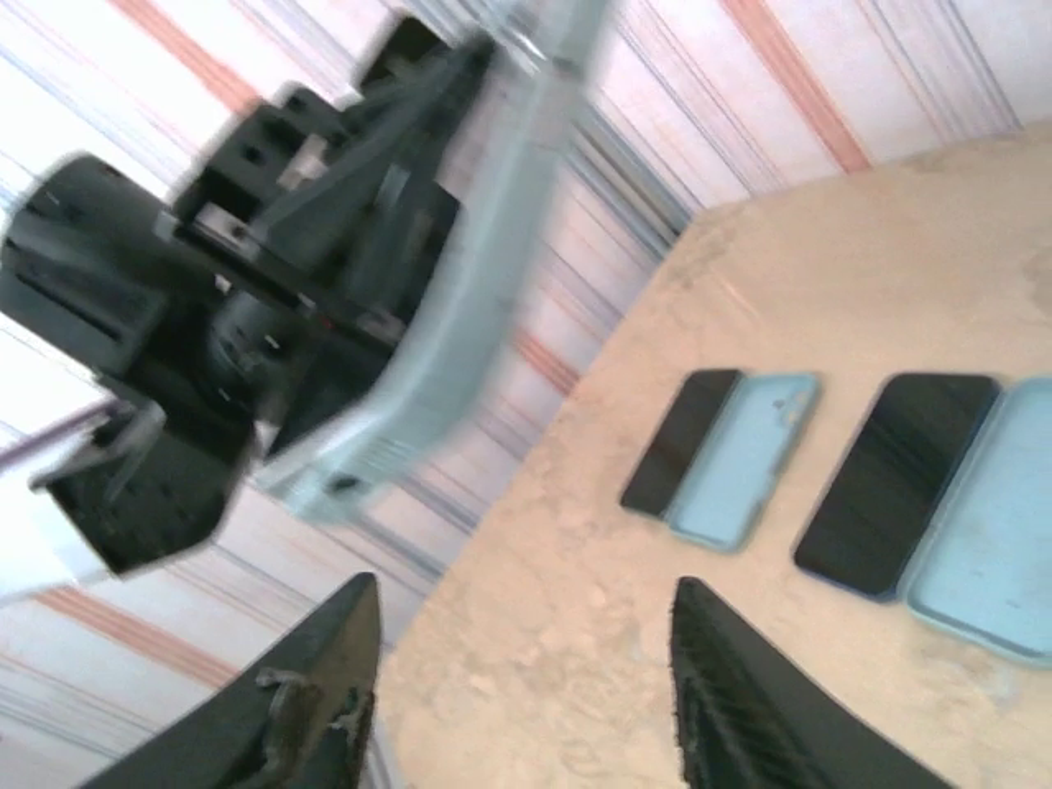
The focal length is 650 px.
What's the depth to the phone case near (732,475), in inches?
19.1in

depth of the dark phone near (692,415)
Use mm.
562mm

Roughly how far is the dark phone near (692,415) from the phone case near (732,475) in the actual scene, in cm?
8.9cm

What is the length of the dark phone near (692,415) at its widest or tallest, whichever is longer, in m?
0.144m

